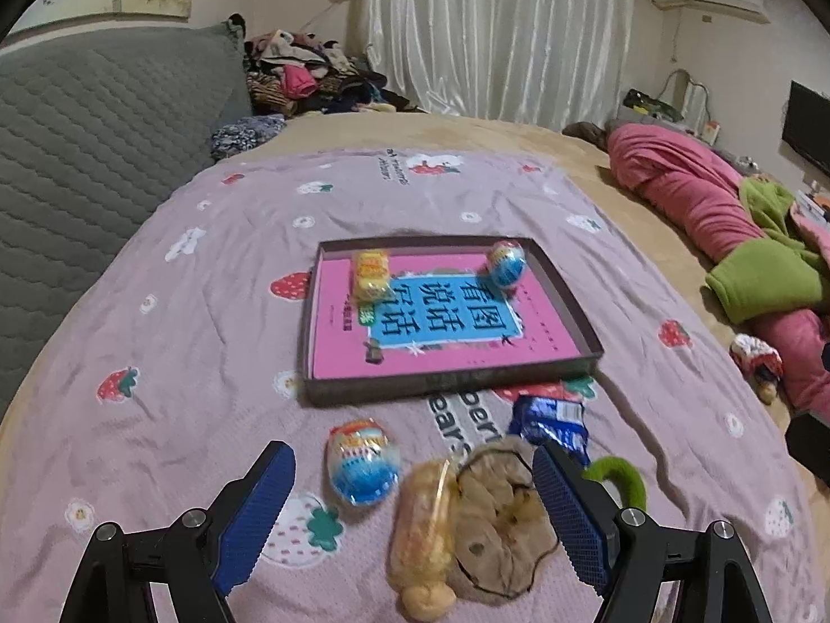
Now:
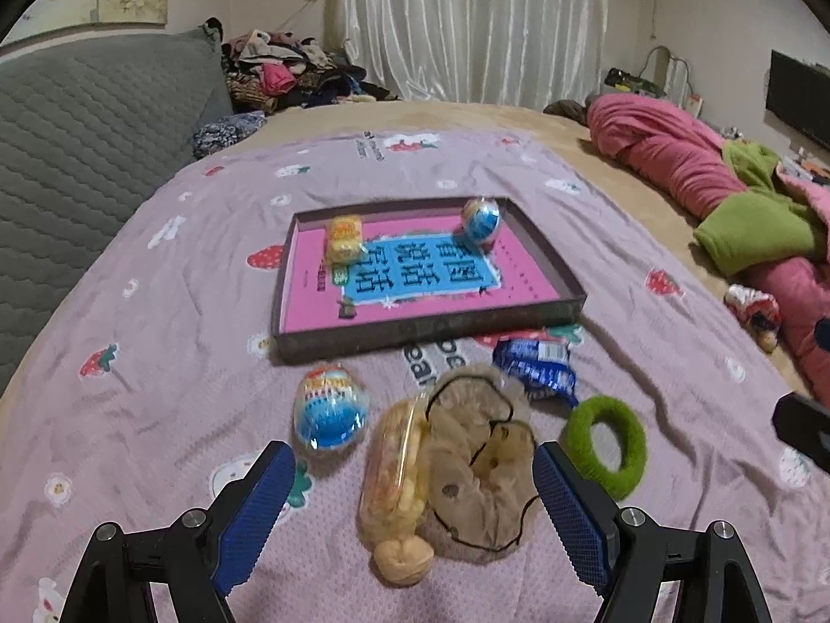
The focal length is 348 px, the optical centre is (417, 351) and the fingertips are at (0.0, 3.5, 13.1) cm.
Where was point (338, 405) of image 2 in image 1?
[375, 464]
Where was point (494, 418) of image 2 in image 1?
[517, 482]
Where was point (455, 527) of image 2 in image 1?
[476, 577]
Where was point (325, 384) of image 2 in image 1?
[362, 443]
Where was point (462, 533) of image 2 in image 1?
[481, 582]
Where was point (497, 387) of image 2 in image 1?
[522, 458]
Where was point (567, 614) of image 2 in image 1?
out of view
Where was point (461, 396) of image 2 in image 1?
[491, 466]
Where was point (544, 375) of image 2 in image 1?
[561, 436]
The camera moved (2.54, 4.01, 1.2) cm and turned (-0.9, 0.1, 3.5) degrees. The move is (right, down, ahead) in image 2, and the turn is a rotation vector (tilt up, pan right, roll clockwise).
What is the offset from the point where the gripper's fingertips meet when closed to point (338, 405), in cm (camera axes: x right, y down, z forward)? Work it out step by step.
Same point in image 1: (375, 464)
Lens distortion: too large to triangulate
Depth ≈ 21.3 cm
Right of the camera = (x - centre x) · depth / focal length = (338 - 417) · 21.3 / 348 = -4.8 cm
Down from the camera = (y - centre y) · depth / focal length = (405 - 351) · 21.3 / 348 = 3.3 cm
Offset = (right, down, depth) - fingertips = (-4.8, 3.3, 21.3) - (0.0, 3.5, 13.1) = (-4.8, -0.2, 8.2) cm
Is that point where the fingertips would close? no
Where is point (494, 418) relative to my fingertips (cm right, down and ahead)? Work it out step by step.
Same point in image 1: (517, 482)
Lens distortion: too large to triangulate
Depth ≈ 19.9 cm
Right of the camera ≈ 4.6 cm
Down from the camera ≈ 4.0 cm
Offset = (right, down, depth) - fingertips = (4.6, 4.0, 19.9) - (0.0, 3.5, 13.1) = (4.6, 0.5, 6.8) cm
Is that point where the fingertips would close? no
